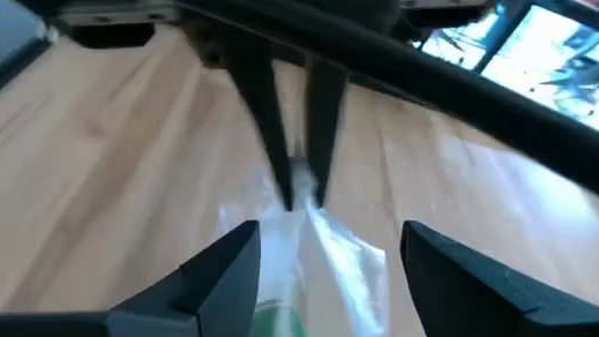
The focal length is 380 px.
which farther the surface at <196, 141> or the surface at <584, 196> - the surface at <584, 196>
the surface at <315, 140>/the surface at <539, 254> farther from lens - the surface at <539, 254>
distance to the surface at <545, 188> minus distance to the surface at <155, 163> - 7.0 inches
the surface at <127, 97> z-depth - 13.9 inches
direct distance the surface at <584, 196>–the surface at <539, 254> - 7.4 inches
